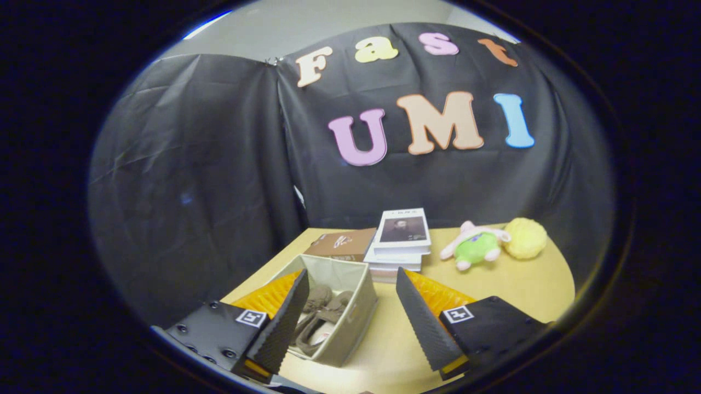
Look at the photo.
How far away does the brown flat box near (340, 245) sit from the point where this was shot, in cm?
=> 65.1 cm.
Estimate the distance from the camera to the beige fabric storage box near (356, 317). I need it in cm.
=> 27.7 cm.
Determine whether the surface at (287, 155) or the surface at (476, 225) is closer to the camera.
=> The surface at (476, 225).
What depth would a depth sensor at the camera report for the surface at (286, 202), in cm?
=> 100.7 cm.
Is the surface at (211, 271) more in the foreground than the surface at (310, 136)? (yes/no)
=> Yes.
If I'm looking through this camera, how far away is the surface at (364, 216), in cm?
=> 105.3 cm.
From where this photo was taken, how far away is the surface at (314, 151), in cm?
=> 101.6 cm.
